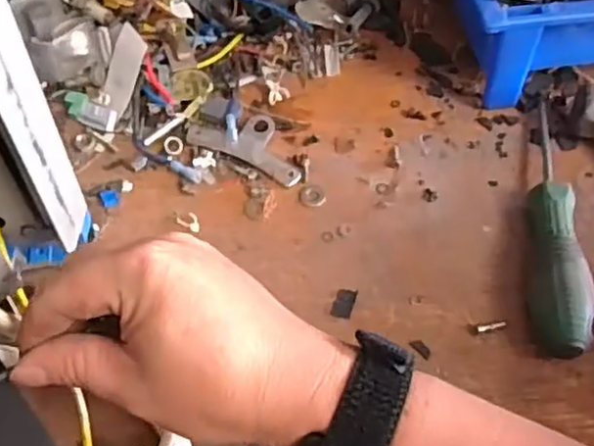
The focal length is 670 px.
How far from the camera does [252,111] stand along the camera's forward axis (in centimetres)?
47.9

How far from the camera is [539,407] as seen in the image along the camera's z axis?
14.47 inches

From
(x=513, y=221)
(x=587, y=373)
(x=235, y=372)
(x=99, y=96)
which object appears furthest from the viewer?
(x=99, y=96)

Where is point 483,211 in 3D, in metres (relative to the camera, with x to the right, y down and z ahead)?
(0.122, -0.008, 0.436)

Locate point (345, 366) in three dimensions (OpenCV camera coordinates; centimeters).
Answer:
(1.8, 5.2, 24.4)

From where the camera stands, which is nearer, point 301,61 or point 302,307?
point 302,307

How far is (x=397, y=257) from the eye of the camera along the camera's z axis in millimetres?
421

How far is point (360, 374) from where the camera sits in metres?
0.239

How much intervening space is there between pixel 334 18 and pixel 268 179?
6.02 inches

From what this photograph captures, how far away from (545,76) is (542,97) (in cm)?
2.9

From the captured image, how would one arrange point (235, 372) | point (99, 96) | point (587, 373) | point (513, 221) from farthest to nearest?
1. point (99, 96)
2. point (513, 221)
3. point (587, 373)
4. point (235, 372)

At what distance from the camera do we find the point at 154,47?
49.7 cm

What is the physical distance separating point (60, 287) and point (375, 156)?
264 millimetres

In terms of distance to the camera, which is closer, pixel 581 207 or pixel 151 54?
pixel 581 207

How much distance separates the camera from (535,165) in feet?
1.492

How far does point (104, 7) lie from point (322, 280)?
286 millimetres

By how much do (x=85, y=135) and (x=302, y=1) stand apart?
200 mm

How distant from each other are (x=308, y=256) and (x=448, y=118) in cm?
15.1

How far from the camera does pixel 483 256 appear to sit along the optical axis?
1.375ft

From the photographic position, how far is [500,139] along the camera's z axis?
18.40 inches

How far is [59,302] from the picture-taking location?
24.7 cm

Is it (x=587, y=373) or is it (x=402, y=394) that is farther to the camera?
(x=587, y=373)

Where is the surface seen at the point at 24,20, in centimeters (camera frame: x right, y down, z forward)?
(-17.4, -13.0, 42.3)
